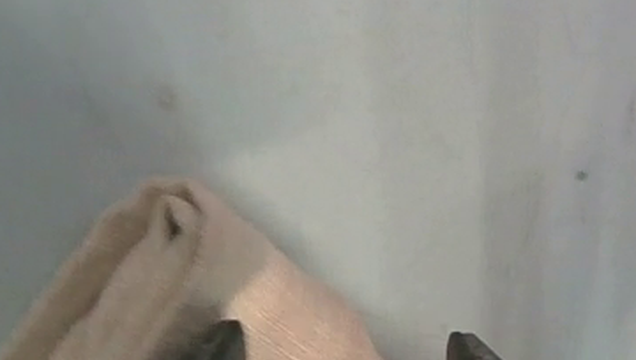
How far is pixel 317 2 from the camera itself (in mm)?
190

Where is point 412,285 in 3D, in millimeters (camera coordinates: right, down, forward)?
(30, 33, 235)

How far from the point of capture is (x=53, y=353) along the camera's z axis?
0.476 feet

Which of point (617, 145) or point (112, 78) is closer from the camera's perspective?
point (112, 78)

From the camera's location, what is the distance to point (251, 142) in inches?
7.13

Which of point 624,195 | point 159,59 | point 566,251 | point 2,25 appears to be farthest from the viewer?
point 624,195

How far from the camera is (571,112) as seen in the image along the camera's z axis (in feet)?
0.97

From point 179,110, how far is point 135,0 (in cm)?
2.4

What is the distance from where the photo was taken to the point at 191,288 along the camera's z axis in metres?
0.15

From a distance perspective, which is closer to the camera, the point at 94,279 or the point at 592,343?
the point at 94,279

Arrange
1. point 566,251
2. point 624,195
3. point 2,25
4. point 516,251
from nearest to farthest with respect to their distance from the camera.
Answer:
point 2,25 < point 516,251 < point 566,251 < point 624,195

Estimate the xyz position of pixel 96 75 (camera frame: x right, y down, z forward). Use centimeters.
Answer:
(-4.2, -2.0, 15.1)

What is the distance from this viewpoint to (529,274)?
0.29m

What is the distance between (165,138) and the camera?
6.43 inches

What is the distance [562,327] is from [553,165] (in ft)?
0.25

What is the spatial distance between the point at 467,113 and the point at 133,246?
5.02 inches

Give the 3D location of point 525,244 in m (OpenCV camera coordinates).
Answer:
(0.079, 0.025, 0.284)

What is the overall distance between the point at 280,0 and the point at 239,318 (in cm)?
7.5

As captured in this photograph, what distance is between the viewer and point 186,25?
16.4cm

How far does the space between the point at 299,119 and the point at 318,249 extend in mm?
36

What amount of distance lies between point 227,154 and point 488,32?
4.33 inches

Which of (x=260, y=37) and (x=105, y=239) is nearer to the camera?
(x=105, y=239)

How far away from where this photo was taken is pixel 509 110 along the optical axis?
26.1cm
